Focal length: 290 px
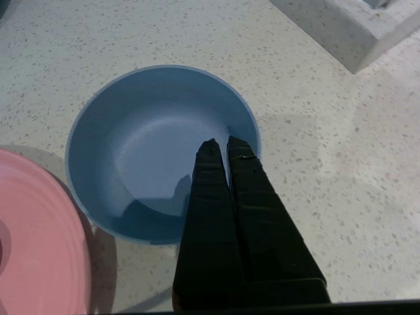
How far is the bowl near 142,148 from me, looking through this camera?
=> roughly 21.2 cm
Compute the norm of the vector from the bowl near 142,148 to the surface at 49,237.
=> roughly 8.6 cm
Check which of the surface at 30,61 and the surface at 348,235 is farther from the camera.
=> the surface at 30,61
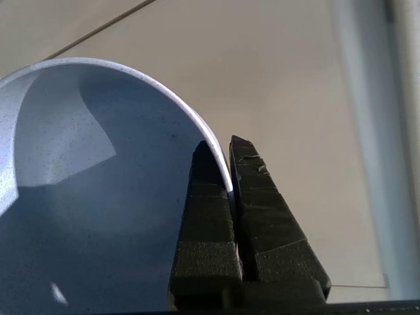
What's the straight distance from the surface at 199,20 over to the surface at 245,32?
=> roughly 3.8 cm
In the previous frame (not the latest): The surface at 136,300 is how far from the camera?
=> roughly 18.5 cm
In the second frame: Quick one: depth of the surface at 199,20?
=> roughly 22.5 cm
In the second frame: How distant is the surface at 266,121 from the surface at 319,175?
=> roughly 6.8 cm
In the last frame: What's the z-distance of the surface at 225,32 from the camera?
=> roughly 22.3 cm
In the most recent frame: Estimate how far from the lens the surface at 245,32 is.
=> roughly 21.8 cm
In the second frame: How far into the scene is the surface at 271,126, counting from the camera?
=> roughly 24.8 cm
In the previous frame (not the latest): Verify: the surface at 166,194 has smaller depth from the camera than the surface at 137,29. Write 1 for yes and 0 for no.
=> 1
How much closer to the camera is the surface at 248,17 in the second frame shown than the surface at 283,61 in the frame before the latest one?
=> 3.6 cm
